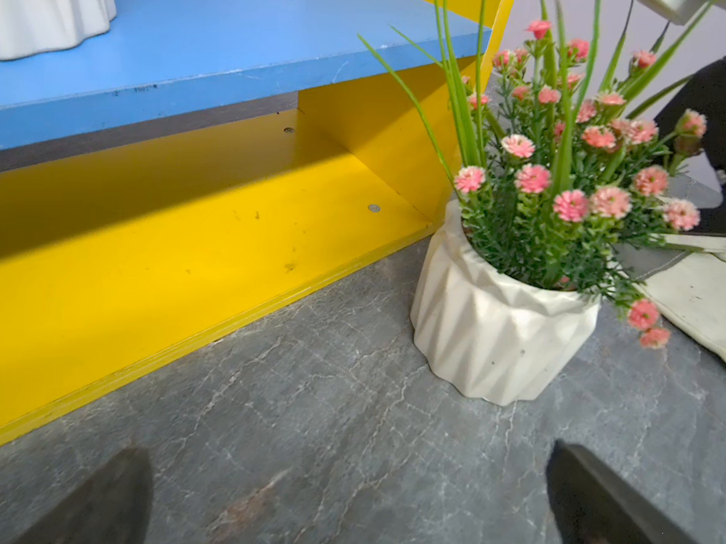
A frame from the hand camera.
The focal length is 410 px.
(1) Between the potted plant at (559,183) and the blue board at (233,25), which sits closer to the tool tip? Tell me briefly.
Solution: Closest is the potted plant.
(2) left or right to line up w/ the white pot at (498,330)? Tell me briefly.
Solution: Should be right.
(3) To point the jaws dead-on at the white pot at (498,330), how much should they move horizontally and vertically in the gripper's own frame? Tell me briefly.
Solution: You'd move 7.3 cm to the right and 3.5 cm down.
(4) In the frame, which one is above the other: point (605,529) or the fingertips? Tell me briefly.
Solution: In the frame, the fingertips are above point (605,529).
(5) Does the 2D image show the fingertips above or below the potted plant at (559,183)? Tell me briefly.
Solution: In the 2D image, the fingertips are below the potted plant at (559,183).
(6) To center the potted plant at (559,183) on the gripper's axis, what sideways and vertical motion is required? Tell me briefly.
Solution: It's 7.6 cm to the right and 3.9 cm up.
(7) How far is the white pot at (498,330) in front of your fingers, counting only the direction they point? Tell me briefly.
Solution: About 9.1 cm along the axis.
